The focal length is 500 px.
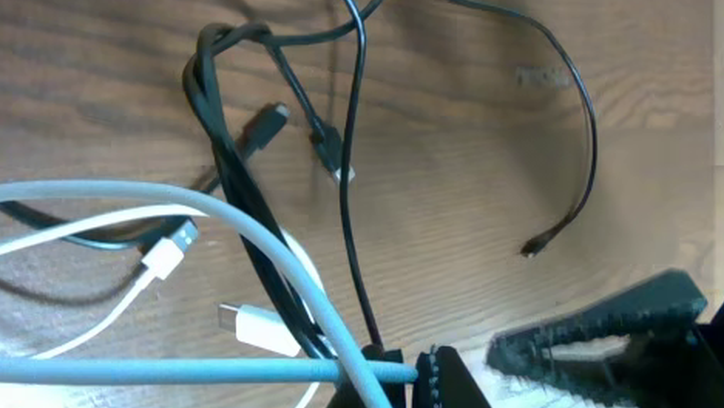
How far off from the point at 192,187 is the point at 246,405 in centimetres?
11.5

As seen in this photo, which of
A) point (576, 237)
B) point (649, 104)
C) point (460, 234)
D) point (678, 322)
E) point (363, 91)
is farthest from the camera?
point (649, 104)

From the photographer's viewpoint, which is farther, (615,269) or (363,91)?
(615,269)

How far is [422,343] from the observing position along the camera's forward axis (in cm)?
34.4

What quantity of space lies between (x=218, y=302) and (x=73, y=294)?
0.062 meters

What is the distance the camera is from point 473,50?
1.202ft

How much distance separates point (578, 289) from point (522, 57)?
0.774ft

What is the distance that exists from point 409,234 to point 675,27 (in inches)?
21.87

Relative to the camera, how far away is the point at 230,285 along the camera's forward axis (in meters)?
0.256

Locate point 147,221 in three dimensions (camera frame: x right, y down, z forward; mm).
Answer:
(-93, 8, 230)

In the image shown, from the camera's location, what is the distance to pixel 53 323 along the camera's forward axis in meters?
0.210

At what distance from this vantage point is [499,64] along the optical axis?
0.388 m

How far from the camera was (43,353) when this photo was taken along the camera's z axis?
0.209m

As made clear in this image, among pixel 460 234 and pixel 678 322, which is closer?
pixel 678 322

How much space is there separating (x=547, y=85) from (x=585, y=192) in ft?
0.403

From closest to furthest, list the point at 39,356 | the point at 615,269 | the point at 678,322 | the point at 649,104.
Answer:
1. the point at 678,322
2. the point at 39,356
3. the point at 615,269
4. the point at 649,104

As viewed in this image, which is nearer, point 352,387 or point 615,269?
point 352,387

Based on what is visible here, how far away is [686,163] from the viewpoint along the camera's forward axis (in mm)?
676

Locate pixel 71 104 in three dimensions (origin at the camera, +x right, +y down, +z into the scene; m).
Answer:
(-0.115, -0.040, 0.211)

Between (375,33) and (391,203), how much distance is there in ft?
0.347

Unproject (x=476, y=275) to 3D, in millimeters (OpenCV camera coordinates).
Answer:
(88, 55, 379)

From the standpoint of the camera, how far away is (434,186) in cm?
34.6

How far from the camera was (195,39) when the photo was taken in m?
0.240
